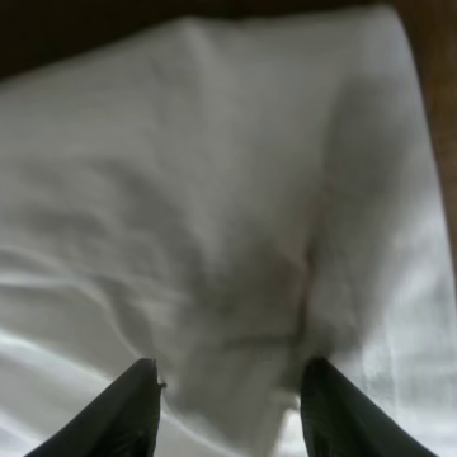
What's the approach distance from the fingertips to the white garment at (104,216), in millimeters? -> 19
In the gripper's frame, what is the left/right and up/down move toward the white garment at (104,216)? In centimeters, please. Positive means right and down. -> (-3.0, -3.2)
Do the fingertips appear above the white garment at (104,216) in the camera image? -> no
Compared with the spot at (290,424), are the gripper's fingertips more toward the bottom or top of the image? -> top
